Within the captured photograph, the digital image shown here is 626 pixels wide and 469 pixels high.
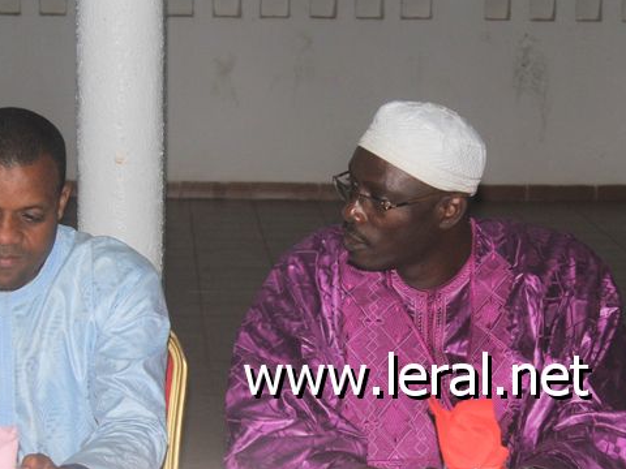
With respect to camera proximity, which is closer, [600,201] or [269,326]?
[269,326]

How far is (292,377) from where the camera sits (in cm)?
308

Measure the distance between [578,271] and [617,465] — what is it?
18.7 inches

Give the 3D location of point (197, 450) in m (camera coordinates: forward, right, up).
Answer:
(5.62, -0.41, -0.77)

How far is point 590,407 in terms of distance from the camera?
10.1 ft

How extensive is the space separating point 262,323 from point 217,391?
3.38 m

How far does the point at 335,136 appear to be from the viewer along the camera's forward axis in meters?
11.4

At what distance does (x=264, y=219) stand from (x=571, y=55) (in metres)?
2.60

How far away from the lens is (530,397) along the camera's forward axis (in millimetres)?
3132

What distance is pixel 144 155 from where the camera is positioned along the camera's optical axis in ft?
13.3

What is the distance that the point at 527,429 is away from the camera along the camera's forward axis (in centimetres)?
311

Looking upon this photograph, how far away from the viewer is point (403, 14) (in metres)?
11.2

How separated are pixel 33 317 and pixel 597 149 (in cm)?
889

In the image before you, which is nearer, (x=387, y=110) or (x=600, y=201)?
(x=387, y=110)

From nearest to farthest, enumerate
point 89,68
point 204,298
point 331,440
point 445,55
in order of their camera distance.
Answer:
1. point 331,440
2. point 89,68
3. point 204,298
4. point 445,55

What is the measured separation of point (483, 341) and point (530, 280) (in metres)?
0.16

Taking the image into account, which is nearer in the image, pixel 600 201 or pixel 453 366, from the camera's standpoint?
pixel 453 366

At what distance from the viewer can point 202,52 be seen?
11219 mm

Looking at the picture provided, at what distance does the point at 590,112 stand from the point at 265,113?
2380 millimetres

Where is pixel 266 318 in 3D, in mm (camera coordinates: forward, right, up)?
(3138, -92, -168)

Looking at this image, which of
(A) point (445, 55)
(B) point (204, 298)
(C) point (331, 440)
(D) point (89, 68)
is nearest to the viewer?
(C) point (331, 440)

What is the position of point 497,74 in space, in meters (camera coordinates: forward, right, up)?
(11.28, 1.33, 1.16)

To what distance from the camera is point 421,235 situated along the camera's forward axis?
3.09 m
